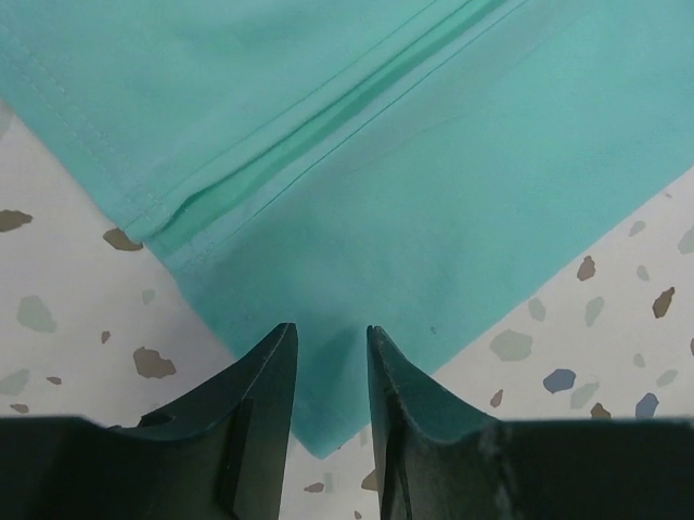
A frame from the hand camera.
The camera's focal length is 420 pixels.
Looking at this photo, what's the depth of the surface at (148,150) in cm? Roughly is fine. about 15 cm
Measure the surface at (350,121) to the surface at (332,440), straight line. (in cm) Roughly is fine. about 13 cm
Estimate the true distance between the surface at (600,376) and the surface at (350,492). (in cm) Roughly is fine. about 13 cm
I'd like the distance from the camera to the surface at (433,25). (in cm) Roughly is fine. about 15 cm
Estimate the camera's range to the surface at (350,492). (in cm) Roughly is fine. about 19 cm
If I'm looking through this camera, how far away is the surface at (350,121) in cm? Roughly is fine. about 16 cm
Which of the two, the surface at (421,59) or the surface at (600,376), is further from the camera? the surface at (600,376)
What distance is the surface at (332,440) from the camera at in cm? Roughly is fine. about 18 cm
